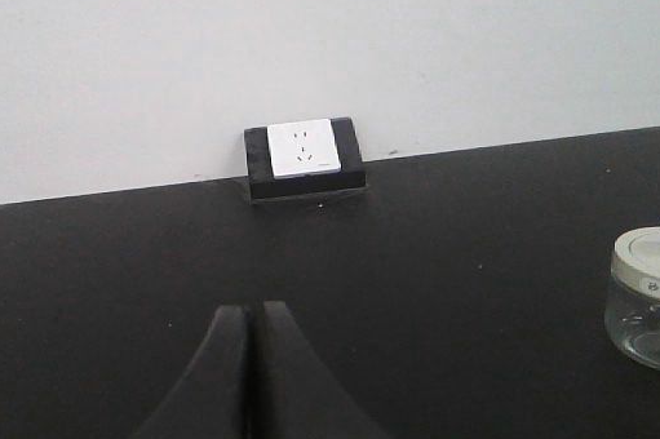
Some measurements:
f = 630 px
so is the jar left of the tool tip or what
Nope
Advance the TCP 17 cm along its approach direction: would it remain short of the jar?
Yep
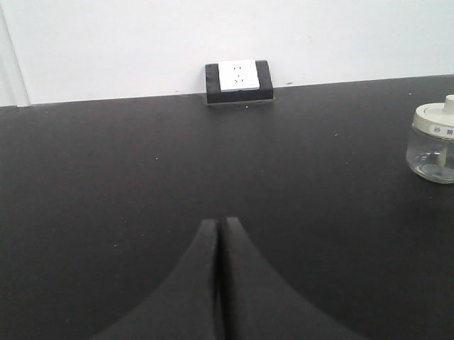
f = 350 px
so is the jar left of the tool tip or what
Nope
Advance the TCP 12 cm along its approach direction: would it remain short of the jar?
Yep
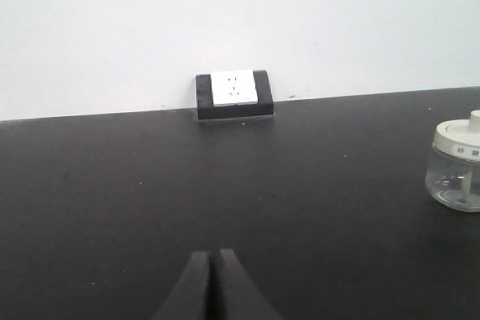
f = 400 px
so is the jar left of the tool tip or what
Nope
Advance the TCP 40 cm along its approach direction: would it remain short of the jar?
Nope
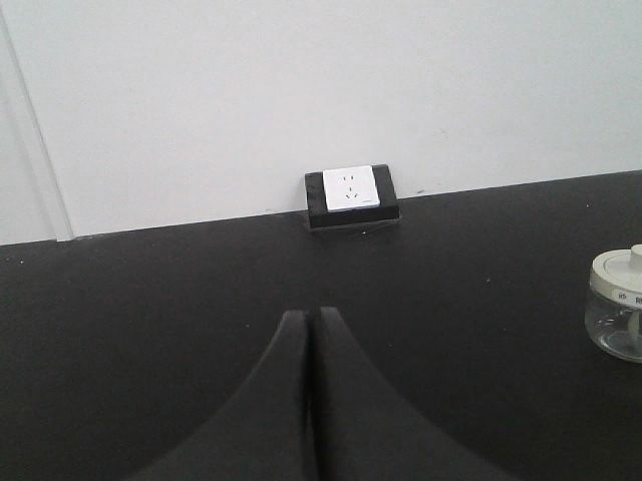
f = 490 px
so is the jar left of the tool tip or what
Nope
Advance the TCP 11 cm along its approach direction: would it remain short of the jar?
Yep
